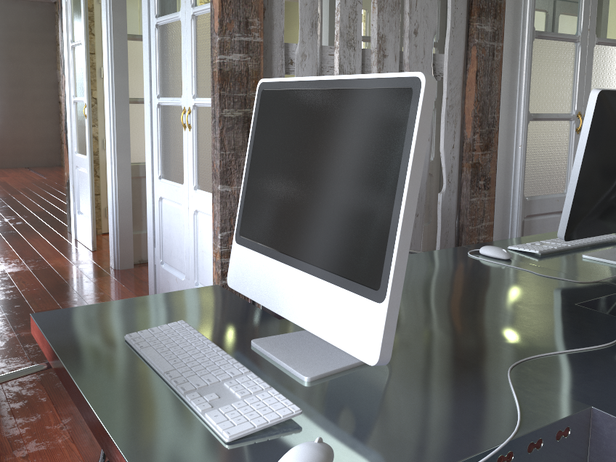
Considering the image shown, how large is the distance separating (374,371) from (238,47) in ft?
4.95

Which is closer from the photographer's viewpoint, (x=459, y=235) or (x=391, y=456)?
(x=391, y=456)

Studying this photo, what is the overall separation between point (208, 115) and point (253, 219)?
1905 mm

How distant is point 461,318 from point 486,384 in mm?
317

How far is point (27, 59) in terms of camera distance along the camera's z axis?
10729mm

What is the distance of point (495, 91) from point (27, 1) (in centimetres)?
991

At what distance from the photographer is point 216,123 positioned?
2.28 metres

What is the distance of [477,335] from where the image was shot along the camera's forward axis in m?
1.25

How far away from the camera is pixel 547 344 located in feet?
3.95

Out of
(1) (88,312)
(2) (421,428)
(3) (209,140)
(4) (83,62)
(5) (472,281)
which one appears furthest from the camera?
(4) (83,62)

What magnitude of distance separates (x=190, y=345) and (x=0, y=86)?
10.9 metres

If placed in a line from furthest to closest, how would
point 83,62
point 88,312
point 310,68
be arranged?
point 83,62 → point 310,68 → point 88,312

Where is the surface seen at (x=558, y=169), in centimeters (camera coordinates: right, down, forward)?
(135, -33, 344)

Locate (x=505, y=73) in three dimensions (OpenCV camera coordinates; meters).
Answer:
(0.94, -0.75, 3.01)

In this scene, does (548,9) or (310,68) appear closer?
(310,68)

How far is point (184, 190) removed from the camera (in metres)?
3.32

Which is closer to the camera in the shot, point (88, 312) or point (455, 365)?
point (455, 365)

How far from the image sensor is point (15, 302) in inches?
149

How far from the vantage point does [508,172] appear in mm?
3133

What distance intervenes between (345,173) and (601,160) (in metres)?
1.01

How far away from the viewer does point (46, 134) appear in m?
11.1

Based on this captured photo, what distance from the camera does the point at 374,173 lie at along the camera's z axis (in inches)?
37.1

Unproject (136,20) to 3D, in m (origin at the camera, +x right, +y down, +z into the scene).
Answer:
(-1.18, -1.45, 4.36)
